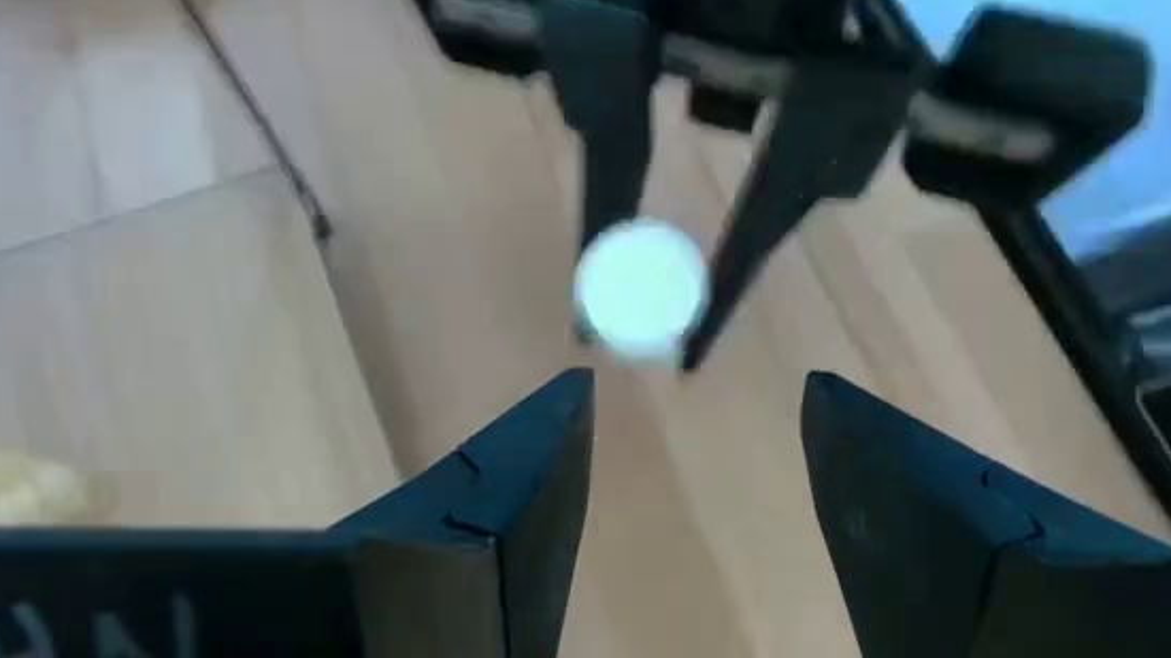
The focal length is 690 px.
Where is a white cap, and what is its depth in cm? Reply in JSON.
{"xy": [639, 271], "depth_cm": 14.5}
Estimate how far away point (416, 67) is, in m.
0.344
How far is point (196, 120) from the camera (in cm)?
31.6
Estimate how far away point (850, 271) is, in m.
0.327
